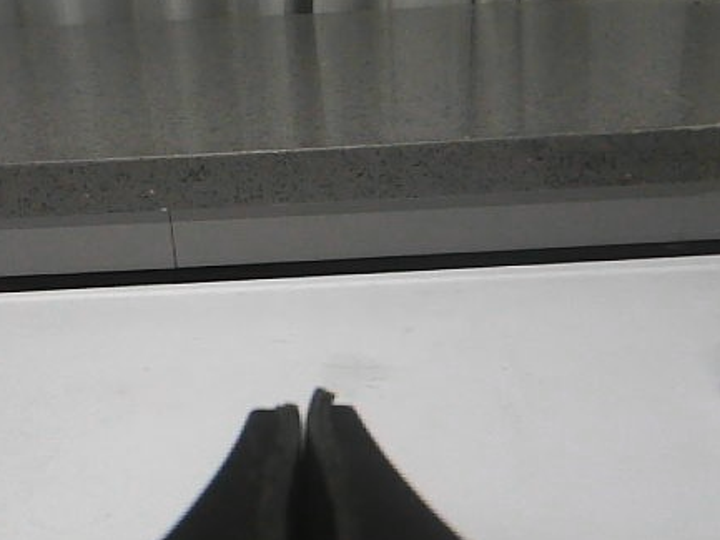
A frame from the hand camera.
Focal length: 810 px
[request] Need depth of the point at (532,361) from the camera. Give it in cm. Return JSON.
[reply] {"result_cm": 48}
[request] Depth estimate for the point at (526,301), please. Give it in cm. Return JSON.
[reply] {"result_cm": 55}
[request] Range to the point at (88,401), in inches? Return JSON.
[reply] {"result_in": 18}
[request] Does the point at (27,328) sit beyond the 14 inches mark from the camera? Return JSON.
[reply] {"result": true}
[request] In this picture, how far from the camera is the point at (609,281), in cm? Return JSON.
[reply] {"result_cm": 57}
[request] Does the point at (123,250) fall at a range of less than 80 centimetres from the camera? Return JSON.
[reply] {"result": true}
